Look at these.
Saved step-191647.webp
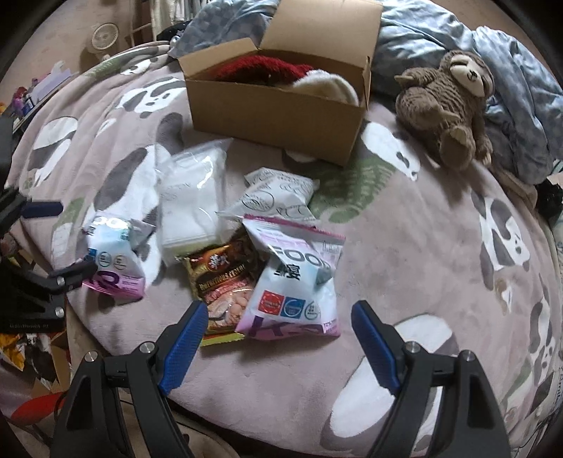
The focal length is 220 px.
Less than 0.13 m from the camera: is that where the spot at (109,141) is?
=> no
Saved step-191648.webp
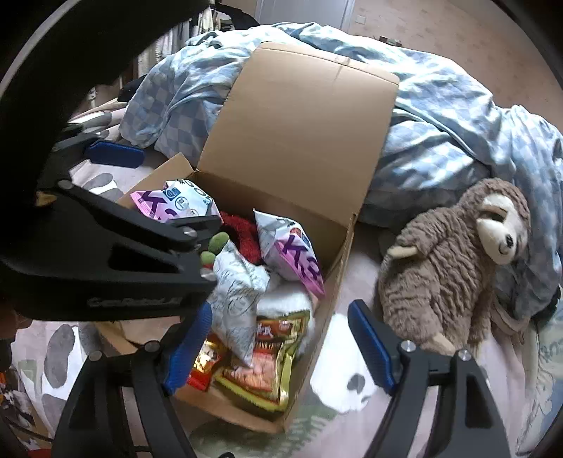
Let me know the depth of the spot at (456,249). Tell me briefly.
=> 0.216 m or so.
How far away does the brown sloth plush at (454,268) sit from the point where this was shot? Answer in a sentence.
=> The depth is 0.212 m.
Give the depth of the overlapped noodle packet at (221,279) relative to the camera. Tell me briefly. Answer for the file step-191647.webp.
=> Close to 0.195 m.
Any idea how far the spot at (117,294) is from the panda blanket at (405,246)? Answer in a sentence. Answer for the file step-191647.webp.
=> The distance is about 0.326 m.
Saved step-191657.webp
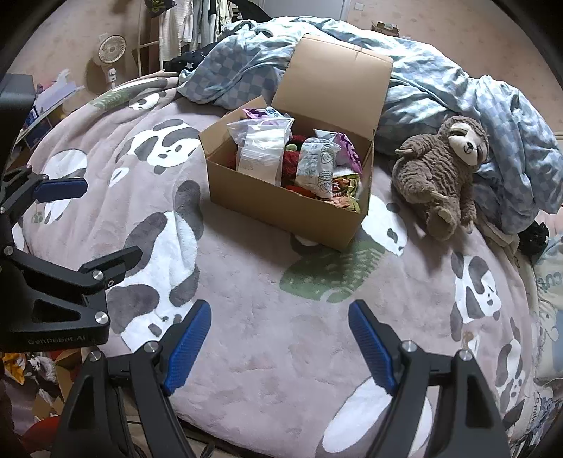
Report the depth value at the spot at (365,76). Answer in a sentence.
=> The depth is 0.347 m.
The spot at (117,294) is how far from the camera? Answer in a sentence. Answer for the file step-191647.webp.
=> That's 0.179 m.
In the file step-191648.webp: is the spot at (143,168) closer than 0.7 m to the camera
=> yes
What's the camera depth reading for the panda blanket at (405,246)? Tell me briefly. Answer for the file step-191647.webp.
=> Depth: 0.221 m.
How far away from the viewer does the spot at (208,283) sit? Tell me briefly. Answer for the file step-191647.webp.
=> About 0.184 m.
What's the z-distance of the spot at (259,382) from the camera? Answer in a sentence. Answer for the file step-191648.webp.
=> The spot at (259,382) sits about 0.170 m away.
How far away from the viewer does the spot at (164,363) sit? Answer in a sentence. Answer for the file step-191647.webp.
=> Its depth is about 0.065 m.
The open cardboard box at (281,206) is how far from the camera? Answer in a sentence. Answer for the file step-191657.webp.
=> It's 0.294 m away.
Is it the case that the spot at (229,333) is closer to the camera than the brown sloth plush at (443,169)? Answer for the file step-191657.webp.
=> yes
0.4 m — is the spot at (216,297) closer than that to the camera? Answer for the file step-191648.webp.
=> yes
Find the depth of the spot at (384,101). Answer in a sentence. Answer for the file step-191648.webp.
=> That's 0.223 m.
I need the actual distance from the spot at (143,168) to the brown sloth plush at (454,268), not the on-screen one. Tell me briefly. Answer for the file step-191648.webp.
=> roughly 0.581 m
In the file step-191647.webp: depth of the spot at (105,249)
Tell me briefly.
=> 0.161 m from the camera.
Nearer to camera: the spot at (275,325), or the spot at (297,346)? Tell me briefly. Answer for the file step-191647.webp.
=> The spot at (275,325), by the look of it.
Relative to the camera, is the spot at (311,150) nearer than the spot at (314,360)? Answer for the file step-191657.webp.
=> no
